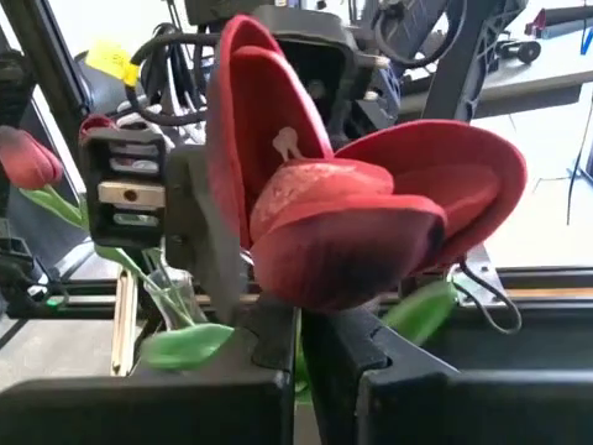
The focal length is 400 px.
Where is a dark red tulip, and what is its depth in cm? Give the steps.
Position in the image: (30, 162)
Edges: (4, 166), (43, 146)
Size in the image = sqrt((43 - 4)**2 + (166 - 146)**2) = 44 px
Real size ~ 3.2 cm
Depth = focal length * real size / size in the image = 400 * 3.2 / 44 = 29.1 cm
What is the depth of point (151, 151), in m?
0.183
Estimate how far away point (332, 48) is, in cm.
16.7
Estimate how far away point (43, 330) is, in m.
0.620
